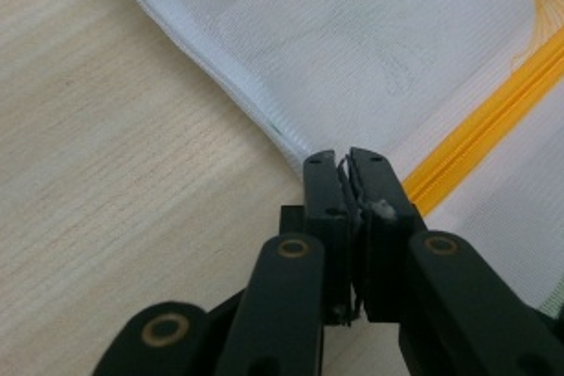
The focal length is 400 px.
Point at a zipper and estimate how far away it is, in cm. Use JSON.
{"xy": [546, 55], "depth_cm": 14.0}
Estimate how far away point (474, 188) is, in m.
0.125
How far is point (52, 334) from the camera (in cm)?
9.7
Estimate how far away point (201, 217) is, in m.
0.109
